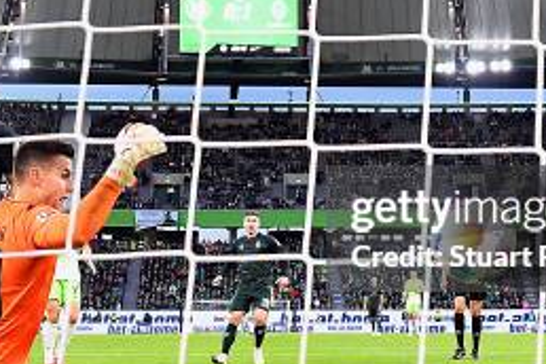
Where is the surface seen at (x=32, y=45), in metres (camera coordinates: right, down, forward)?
(-6.35, -3.59, 29.70)

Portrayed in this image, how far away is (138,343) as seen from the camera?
17372 mm

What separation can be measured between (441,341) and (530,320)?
471 cm

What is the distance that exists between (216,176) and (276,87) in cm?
399

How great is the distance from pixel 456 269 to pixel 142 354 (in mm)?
10474

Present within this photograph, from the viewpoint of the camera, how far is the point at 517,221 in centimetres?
2424

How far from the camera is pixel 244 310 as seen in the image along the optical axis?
11.5m

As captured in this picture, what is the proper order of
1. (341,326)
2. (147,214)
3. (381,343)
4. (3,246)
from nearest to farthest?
(3,246)
(381,343)
(341,326)
(147,214)

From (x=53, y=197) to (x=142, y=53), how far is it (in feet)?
83.0

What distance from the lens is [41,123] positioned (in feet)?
86.2

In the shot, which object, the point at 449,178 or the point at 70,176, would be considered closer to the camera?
the point at 70,176

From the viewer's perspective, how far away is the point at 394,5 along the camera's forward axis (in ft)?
95.7

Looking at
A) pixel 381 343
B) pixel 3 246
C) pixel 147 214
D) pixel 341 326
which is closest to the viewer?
pixel 3 246

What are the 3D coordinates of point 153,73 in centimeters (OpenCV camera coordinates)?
(-287, -261, 2720)

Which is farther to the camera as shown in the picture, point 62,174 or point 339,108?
point 339,108

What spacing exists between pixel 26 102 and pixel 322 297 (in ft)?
29.3

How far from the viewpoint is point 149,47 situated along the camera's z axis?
29.5 m

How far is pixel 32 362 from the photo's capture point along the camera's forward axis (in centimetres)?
1271

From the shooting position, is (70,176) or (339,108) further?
(339,108)

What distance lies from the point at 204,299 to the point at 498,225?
6243 mm

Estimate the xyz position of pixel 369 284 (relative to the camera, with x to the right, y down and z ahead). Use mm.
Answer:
(1942, 2066, 23562)

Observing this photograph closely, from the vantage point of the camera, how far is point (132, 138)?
3.87m

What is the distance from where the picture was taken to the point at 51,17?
2874cm
